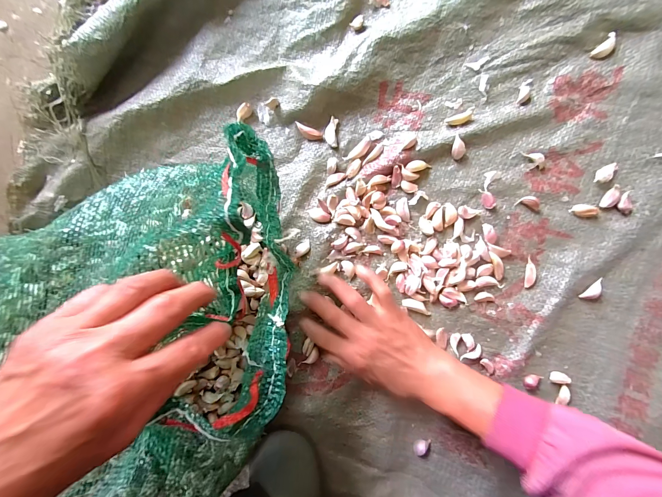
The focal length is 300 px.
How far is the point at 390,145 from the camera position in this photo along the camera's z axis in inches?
13.46

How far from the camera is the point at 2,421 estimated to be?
14.5 centimetres

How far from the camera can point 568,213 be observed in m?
0.322

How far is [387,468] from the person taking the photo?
1.206 feet

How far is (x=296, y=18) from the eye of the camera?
34.6 cm

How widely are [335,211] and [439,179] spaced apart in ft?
0.406

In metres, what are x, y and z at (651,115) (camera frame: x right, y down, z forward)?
(0.325, -0.135, 0.302)

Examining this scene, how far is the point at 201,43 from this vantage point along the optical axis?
35.5cm

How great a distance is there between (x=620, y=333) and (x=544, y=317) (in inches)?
3.27

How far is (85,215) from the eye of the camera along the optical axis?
1.093ft

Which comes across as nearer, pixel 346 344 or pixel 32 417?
pixel 32 417

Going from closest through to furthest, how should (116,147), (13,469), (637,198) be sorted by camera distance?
(13,469) → (637,198) → (116,147)

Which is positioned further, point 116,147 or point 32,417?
point 116,147

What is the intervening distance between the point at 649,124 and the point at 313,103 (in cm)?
34.9

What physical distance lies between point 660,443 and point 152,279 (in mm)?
514

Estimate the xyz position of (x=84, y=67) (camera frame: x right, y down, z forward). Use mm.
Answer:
(-285, -209, 344)

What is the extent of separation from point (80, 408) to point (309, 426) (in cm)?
29.8

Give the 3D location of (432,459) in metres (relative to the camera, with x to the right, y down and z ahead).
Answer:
(0.123, 0.256, 0.362)

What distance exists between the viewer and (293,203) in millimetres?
359

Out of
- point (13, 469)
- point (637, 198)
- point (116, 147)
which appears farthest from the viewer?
point (116, 147)

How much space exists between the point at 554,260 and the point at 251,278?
0.344 m

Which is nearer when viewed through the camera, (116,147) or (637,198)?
(637,198)

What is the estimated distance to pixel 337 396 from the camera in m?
0.376
